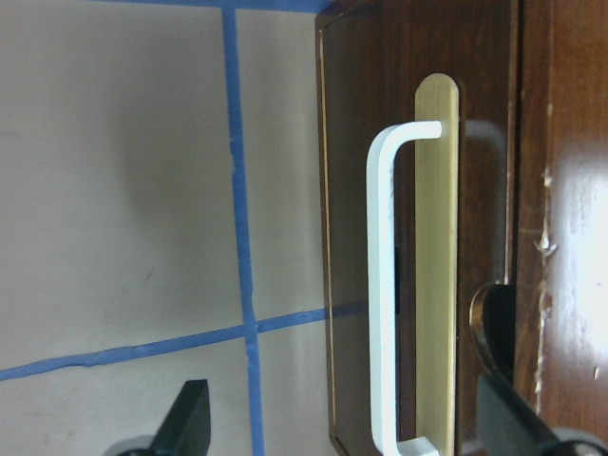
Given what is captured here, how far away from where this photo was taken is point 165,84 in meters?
0.300

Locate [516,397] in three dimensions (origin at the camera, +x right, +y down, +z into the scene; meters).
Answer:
(0.061, 0.048, 0.127)

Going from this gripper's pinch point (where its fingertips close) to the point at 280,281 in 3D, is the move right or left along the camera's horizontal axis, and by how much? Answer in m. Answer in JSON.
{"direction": "left", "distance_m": 0.033}

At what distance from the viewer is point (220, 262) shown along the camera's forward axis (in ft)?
1.084

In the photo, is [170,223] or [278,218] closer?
[170,223]

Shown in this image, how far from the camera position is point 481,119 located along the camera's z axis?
0.568 ft

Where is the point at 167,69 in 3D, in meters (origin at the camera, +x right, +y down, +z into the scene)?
(-0.094, -0.109, 0.300)

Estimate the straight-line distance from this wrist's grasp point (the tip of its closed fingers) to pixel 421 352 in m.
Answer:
0.073

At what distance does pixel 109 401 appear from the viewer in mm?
315

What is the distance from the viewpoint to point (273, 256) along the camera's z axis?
1.130 feet

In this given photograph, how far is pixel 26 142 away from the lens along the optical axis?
0.277m

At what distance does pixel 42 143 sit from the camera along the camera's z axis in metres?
0.280

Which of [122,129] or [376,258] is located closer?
[376,258]

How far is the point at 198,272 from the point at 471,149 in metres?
0.217

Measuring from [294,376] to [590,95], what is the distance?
0.960 feet

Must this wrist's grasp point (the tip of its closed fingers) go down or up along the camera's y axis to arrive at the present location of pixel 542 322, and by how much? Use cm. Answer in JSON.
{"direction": "up", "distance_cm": 2.4}

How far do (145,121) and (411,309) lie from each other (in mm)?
212

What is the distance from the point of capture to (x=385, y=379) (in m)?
0.205

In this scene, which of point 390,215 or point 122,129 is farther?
point 122,129

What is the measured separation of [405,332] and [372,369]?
1.24 inches

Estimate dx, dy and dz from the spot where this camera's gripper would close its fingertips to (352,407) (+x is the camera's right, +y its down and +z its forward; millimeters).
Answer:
(23, 78, 176)

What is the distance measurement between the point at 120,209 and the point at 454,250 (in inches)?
8.73

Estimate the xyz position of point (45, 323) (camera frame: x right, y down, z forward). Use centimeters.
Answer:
(-17.5, 6.3, 29.4)

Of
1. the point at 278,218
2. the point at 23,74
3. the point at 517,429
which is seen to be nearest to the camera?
the point at 517,429

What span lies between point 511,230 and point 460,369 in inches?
2.76

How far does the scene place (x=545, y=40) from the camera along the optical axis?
0.476ft

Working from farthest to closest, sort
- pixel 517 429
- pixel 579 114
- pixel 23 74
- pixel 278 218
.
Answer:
pixel 278 218 → pixel 23 74 → pixel 579 114 → pixel 517 429
